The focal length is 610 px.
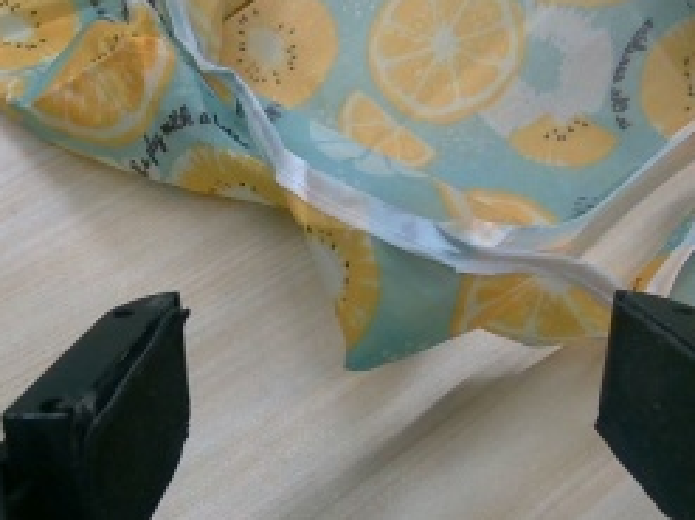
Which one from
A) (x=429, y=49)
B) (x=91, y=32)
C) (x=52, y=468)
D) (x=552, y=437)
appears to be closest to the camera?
(x=52, y=468)

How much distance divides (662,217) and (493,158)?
5.2 centimetres

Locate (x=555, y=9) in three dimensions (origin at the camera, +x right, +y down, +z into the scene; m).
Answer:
(0.066, -0.079, 0.195)

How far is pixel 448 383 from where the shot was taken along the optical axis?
158 millimetres

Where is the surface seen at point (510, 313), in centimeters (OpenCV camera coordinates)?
(3.6, 1.2, 13.5)

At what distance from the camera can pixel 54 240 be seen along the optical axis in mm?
187

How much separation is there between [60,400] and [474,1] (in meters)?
0.181

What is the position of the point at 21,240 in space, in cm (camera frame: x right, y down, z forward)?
(-10.0, -0.6, 18.7)

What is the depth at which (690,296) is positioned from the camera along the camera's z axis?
153mm

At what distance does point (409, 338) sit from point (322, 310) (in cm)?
4.1

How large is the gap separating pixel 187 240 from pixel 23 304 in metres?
0.050

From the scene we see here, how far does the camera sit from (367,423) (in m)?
0.154

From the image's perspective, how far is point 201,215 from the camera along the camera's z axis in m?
0.190

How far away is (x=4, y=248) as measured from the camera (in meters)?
0.186

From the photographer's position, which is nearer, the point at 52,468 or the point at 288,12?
the point at 52,468

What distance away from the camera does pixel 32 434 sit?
6.5cm

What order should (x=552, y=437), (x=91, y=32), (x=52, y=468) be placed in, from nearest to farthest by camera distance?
(x=52, y=468) → (x=552, y=437) → (x=91, y=32)

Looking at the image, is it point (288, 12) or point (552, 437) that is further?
point (288, 12)

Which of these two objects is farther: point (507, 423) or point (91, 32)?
point (91, 32)

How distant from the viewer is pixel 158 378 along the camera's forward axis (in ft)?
0.282

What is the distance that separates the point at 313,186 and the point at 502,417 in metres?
0.075

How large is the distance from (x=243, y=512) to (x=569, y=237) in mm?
115

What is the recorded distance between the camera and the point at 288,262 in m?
0.180
